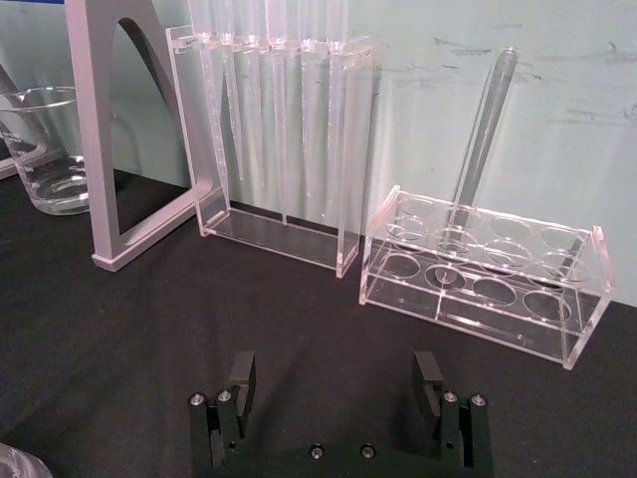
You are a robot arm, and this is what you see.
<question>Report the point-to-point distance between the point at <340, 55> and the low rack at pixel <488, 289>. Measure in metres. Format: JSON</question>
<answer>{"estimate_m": 0.213}</answer>
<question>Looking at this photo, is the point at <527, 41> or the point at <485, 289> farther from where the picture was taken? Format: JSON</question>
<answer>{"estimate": "point at <485, 289>"}</answer>
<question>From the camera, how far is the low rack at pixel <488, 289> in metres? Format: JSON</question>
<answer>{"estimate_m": 0.319}</answer>
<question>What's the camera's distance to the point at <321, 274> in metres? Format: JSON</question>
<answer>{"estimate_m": 0.348}</answer>
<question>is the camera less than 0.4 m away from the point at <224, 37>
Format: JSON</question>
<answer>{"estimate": true}</answer>
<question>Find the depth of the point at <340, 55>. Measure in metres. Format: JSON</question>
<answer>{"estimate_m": 0.262}</answer>
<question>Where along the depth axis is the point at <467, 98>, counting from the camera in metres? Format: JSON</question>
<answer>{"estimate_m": 0.296}</answer>
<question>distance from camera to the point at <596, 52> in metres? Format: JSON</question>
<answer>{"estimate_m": 0.248}</answer>
